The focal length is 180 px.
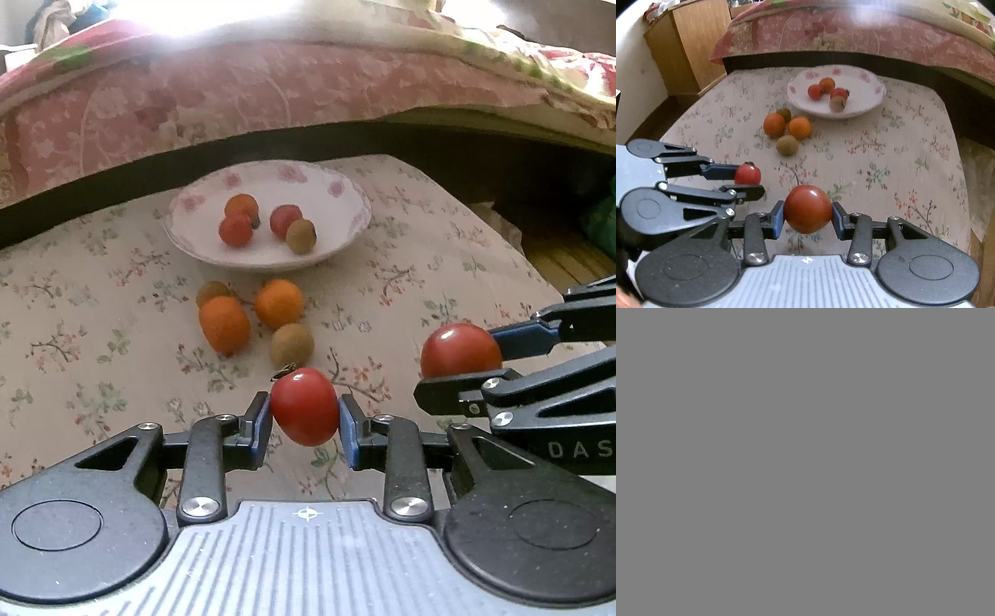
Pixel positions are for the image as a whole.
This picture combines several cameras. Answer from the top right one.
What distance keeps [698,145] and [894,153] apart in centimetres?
32.9

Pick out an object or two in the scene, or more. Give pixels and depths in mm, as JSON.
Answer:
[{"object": "wooden cabinet", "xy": [694, 47], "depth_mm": 588}, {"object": "larger red tomato", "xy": [808, 209], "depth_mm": 126}, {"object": "small dark fruit", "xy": [784, 114], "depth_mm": 276}]

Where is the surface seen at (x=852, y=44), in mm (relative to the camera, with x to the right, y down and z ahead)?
(103, -272, 322)

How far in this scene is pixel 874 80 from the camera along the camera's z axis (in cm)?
29.5

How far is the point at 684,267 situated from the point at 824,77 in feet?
1.266

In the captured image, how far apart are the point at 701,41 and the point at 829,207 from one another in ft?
3.185

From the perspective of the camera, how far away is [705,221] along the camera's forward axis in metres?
0.102

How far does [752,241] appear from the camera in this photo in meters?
0.066

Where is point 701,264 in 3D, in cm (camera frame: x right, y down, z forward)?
(-3.5, 3.3, 4.4)

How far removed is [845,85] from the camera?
326mm

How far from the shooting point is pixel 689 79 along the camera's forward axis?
69.9 cm

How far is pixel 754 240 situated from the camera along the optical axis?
68mm

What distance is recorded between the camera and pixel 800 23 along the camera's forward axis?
32.9cm

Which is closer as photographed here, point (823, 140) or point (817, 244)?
point (817, 244)

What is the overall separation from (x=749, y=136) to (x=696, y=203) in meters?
0.182

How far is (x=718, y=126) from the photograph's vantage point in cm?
30.7

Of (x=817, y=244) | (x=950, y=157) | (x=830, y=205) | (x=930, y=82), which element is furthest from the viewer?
(x=930, y=82)

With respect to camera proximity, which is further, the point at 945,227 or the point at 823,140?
the point at 823,140
